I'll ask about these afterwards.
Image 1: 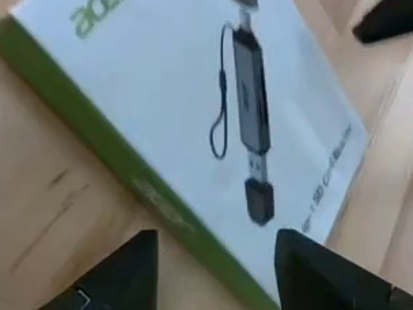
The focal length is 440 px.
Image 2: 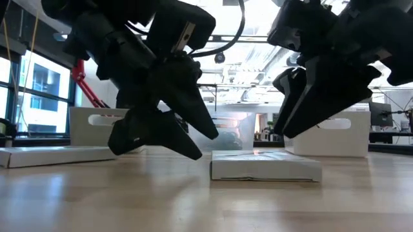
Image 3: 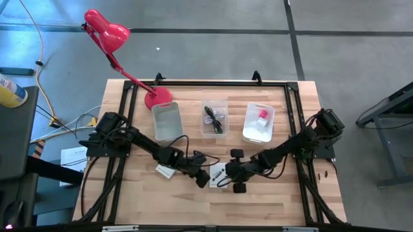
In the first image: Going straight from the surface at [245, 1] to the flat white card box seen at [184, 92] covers 41 millimetres.
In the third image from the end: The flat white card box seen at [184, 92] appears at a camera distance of 116 millimetres.
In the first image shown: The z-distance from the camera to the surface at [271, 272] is 133 millimetres.
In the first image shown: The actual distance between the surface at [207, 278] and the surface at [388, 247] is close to 130 millimetres.
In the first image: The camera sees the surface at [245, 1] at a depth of 138 millimetres.
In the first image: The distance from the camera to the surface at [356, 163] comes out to 175 millimetres.
